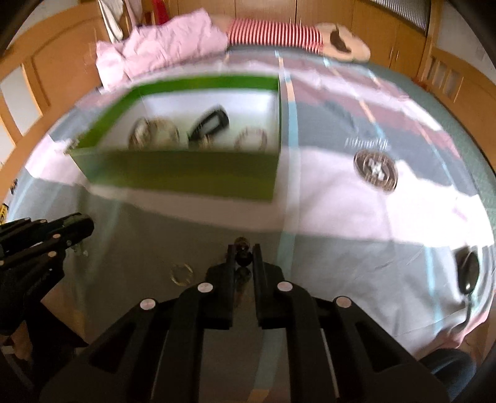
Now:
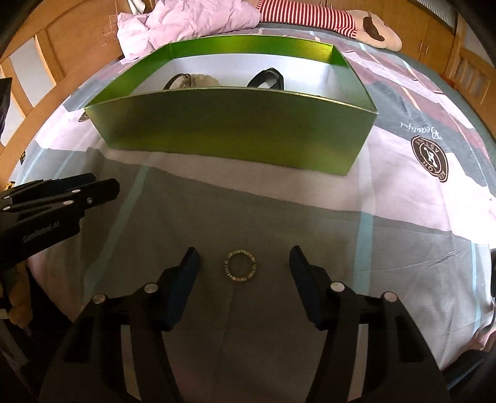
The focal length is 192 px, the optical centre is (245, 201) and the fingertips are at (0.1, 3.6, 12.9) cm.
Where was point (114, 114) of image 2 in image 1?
[93, 162]
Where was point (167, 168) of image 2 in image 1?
[134, 202]
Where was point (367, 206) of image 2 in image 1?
[289, 226]
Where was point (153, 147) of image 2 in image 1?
[124, 184]
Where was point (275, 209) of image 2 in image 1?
[208, 233]
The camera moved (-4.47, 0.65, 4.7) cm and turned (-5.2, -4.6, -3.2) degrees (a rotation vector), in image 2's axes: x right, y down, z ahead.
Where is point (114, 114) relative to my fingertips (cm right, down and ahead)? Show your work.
Same point in image 1: (93, 162)
Lens distortion: too large to triangulate
Estimated depth ≈ 13.8 cm
Right of the camera ≈ -12.6 cm
Down from the camera ≈ -8.4 cm
Offset = (right, down, depth) - fingertips = (-12.6, -8.4, 13.8) - (0.1, 3.6, 12.9) = (-12.7, -12.0, 0.9) cm
Between the fingers? no
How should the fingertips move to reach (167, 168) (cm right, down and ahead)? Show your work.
Same point in image 1: (134, 202)
Lens distortion: too large to triangulate
Estimated depth ≈ 17.0 cm
Right of the camera ≈ -7.4 cm
Down from the camera ≈ -3.2 cm
Offset = (right, down, depth) - fingertips = (-7.4, -3.2, 17.0) - (0.1, 3.6, 12.9) = (-7.5, -6.8, 4.1) cm
Between the fingers? no
